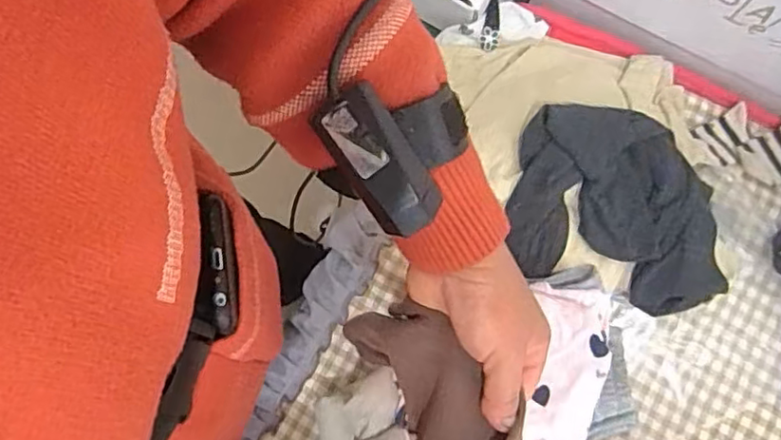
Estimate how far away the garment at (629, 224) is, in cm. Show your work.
Edge pixels: (505, 210), (712, 211)
Actual size ~ 23.5 cm
Size in the image = sqrt((712 - 505)**2 + (211 - 210)**2) = 207 px
Focal length ~ 620 px
Depth = focal length * actual size / size in the image = 620 * 23.5 / 207 = 70.4 cm
